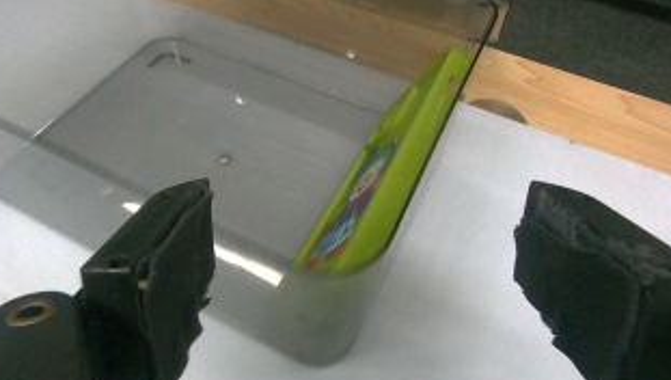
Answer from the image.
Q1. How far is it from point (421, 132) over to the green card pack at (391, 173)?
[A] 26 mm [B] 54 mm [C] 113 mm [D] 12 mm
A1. A

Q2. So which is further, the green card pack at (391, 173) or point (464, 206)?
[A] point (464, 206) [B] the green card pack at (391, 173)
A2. A

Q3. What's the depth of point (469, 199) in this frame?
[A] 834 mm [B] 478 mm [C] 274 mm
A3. C

